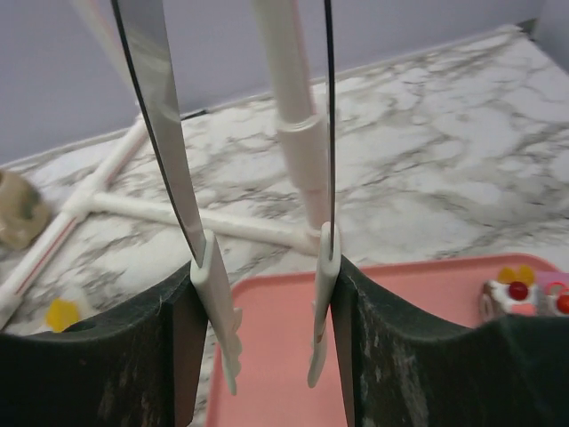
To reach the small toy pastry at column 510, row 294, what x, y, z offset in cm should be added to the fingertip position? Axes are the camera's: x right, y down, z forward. 16.7, 3.7, 9.9
